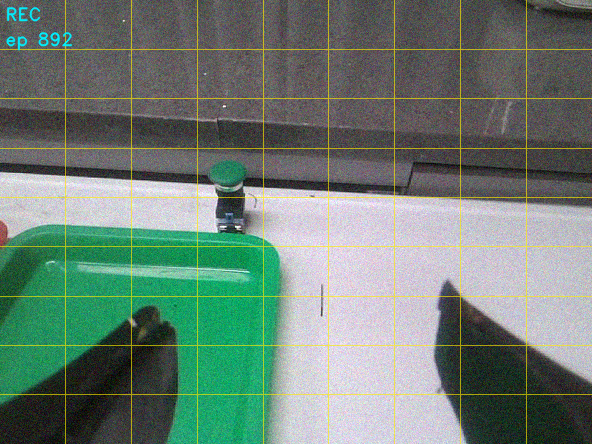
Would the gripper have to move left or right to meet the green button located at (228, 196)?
left
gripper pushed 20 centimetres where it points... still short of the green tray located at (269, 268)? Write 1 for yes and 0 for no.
1
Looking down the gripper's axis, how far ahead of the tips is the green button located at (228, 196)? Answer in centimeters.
34.1
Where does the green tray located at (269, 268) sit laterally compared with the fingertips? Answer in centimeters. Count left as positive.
2.7
